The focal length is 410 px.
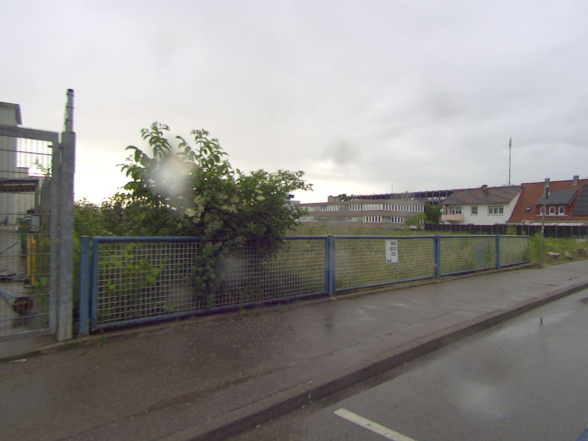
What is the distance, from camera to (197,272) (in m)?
5.39

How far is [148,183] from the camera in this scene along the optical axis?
5.70m

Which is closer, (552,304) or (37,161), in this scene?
(552,304)

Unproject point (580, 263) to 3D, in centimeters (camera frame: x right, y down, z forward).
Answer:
(1214, 175, 1821)

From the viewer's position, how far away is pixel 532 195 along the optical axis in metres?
64.7

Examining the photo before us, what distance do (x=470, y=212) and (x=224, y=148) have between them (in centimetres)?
7090

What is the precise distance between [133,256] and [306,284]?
298cm

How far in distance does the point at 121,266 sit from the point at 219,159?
213 centimetres

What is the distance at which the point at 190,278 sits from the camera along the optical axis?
5.19 meters

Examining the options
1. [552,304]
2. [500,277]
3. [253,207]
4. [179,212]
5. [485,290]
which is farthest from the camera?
[500,277]

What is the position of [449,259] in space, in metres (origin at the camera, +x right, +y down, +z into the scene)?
(4.04, 0.99, 11.02)

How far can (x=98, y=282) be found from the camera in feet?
14.7

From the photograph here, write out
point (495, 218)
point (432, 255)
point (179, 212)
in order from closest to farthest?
point (179, 212)
point (432, 255)
point (495, 218)

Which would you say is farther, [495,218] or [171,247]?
[495,218]

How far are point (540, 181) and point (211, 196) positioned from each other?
71312mm

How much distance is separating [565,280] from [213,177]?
10019 mm

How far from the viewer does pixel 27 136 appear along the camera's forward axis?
396 centimetres

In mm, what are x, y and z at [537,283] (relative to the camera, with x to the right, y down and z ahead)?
(5847, 1469, 10271)

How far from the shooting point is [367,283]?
8572 millimetres

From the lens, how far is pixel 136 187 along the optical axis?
17.4 ft

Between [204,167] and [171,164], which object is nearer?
[171,164]

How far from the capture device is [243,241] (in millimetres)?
6360

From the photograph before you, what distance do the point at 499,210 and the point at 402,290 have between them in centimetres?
6568
